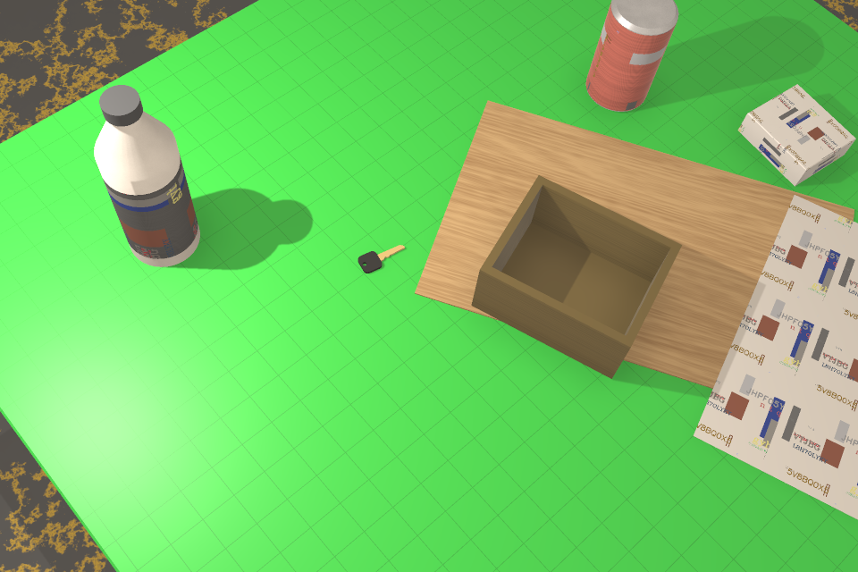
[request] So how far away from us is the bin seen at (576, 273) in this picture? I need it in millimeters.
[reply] approximately 903 mm
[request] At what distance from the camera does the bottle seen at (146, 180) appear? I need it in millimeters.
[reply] approximately 764 mm
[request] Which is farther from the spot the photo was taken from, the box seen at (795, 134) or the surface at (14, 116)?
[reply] the surface at (14, 116)
